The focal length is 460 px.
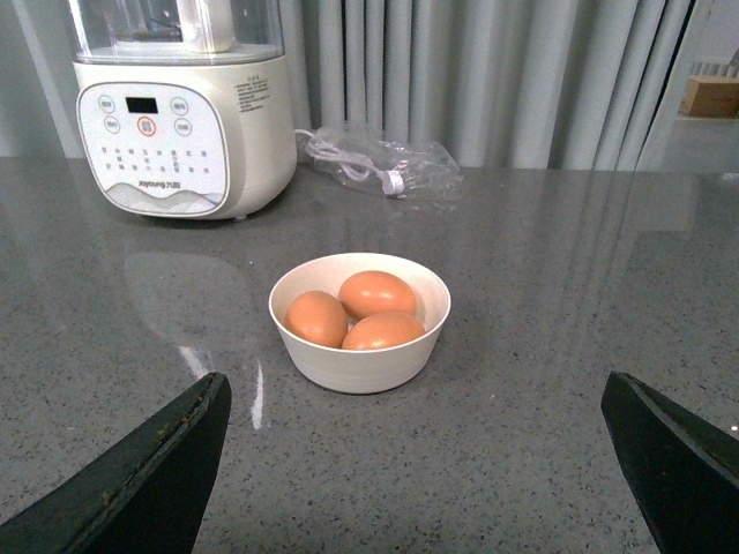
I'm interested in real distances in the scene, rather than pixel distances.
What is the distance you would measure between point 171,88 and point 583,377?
16.55 inches

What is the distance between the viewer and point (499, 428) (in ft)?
0.879

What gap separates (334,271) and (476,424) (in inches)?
5.87

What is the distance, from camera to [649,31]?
23.72 inches

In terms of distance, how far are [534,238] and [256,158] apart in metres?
0.306

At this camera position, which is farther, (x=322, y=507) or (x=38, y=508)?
(x=322, y=507)

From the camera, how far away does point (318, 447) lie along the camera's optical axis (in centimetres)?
25.7

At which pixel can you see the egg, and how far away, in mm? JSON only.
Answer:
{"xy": [377, 292], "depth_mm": 324}

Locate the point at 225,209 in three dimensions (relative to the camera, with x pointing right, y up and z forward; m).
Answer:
(-0.153, 0.078, 0.485)

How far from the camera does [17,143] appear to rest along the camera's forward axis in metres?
0.760

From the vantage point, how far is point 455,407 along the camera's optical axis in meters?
0.282

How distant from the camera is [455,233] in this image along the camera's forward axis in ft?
1.646

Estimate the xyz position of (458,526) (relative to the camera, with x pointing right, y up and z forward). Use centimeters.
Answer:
(4.2, -11.6, 21.7)

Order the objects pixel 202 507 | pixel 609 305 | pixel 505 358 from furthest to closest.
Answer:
1. pixel 609 305
2. pixel 505 358
3. pixel 202 507

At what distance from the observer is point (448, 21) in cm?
63.1

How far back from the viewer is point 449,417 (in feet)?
0.904

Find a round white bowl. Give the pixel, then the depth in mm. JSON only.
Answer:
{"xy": [359, 364], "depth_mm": 263}

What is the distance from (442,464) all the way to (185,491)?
0.190m

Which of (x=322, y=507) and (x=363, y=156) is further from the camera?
(x=363, y=156)
